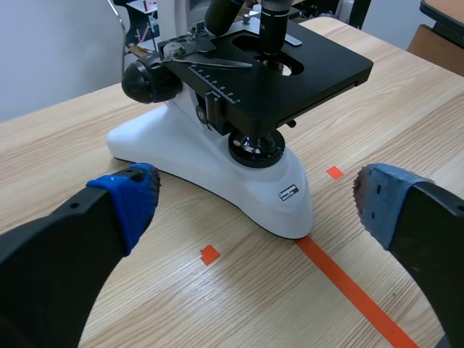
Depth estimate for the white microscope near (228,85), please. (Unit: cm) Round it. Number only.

22

